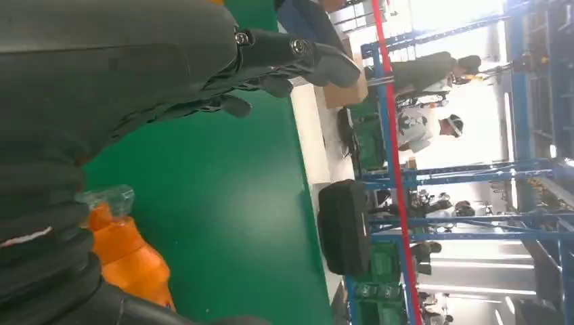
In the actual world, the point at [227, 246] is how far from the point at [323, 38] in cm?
63.9
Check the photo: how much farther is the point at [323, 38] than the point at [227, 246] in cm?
39.9
